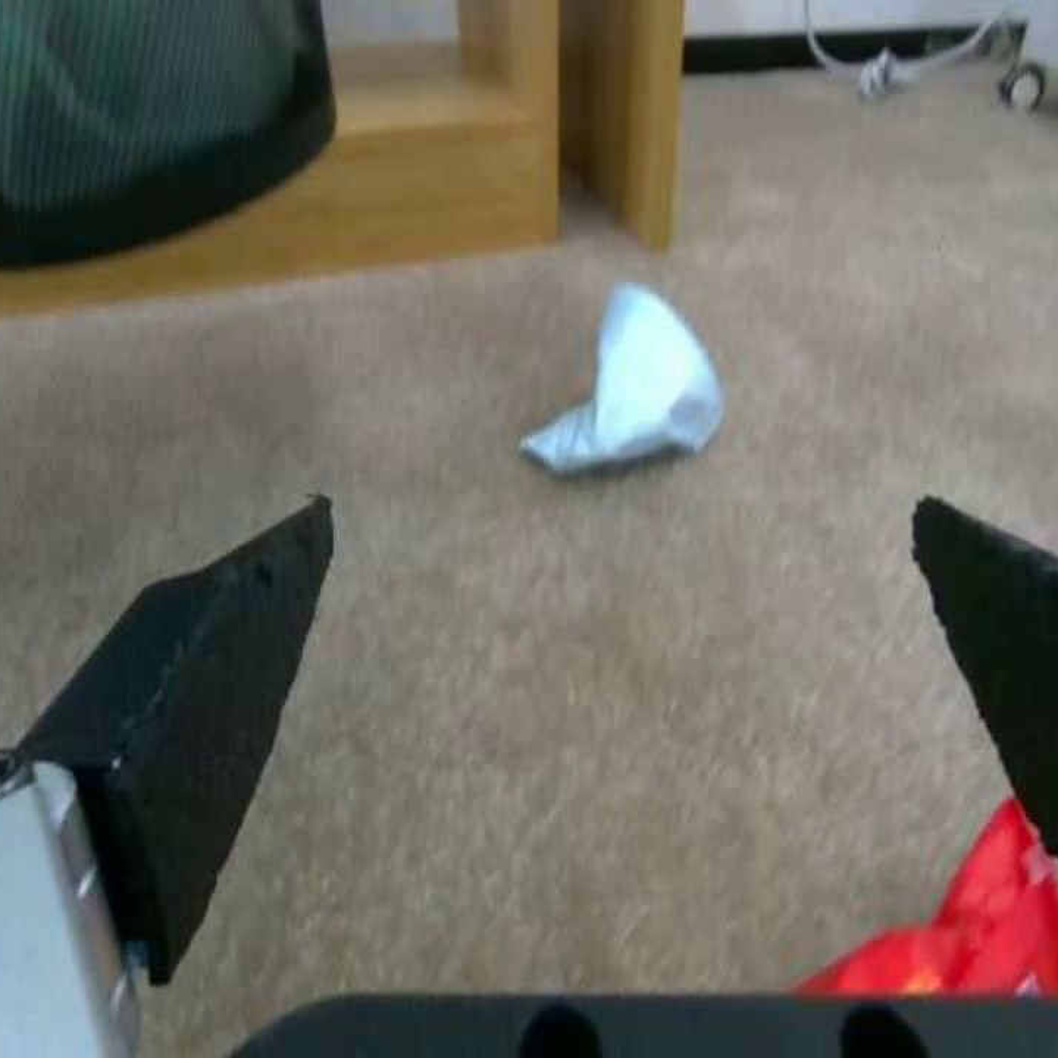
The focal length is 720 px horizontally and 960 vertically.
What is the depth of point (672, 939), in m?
0.25
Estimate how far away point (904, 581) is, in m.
0.37
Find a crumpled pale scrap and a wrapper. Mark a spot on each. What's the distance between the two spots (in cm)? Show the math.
Crumpled pale scrap: pixel (634, 388), depth: about 41.0 cm
Wrapper: pixel (994, 927), depth: about 20.0 cm
Offset in the image plane: about 16.7 cm
Depth offset = 41.0 - 20.0 = 21.0 cm
Distance = sqrt(offset in the image plane^2 + depth offset^2) = sqrt(16.7^2 + 21.0^2) = 26.8 cm
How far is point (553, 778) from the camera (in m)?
0.29
